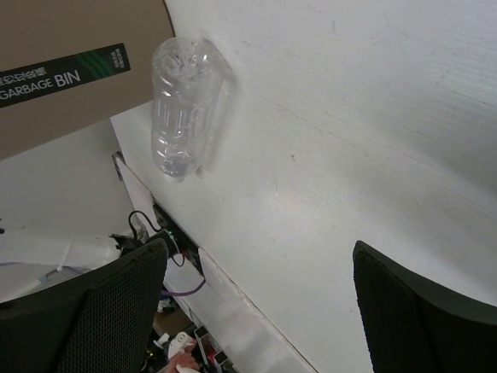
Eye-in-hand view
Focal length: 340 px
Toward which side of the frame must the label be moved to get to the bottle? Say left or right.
Right.
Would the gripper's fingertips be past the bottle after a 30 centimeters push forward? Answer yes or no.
Yes.
